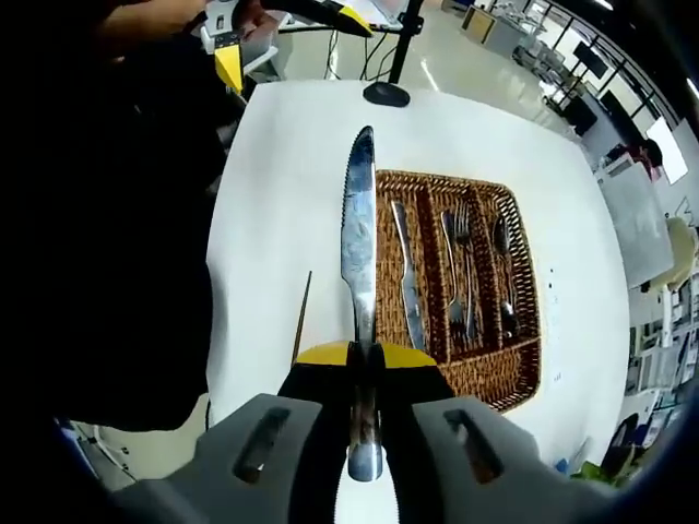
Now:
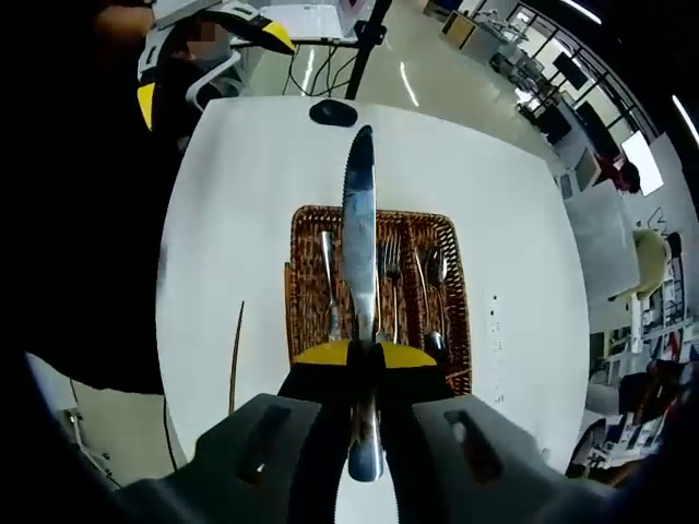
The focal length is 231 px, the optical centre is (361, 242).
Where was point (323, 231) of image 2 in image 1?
[392, 201]
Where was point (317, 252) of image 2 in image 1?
[389, 220]
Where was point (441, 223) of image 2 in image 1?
[502, 193]
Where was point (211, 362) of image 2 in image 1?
[269, 340]
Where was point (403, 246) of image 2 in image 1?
[471, 213]
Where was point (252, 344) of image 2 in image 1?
[320, 317]
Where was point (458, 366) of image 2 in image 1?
[526, 336]
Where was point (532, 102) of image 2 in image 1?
[557, 94]
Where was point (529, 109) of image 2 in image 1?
[555, 102]
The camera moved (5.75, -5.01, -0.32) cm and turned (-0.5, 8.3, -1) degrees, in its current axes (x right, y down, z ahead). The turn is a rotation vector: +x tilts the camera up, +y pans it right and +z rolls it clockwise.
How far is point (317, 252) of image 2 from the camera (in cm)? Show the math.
In image 1: (389, 220)
Lens distortion: small
Without the rotation = (389, 220) rotated by (0.5, -8.3, 1) degrees = (356, 218)
Parallax in x = 356 − 317 = 39 px
Pixels from centre = 356 − 361 = -5 px
Depth = (focal length × move right − pixels from centre × move ahead) / parallax = (231 × 5.75 − (-5) × (-0.32)) / 39 = (1328.25 − 1.6) / 39 = 1326.65 / 39 = 34.0 cm
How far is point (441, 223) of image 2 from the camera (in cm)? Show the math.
In image 1: (502, 193)
Lens distortion: too large to triangulate
Depth ≈ 37.2 cm
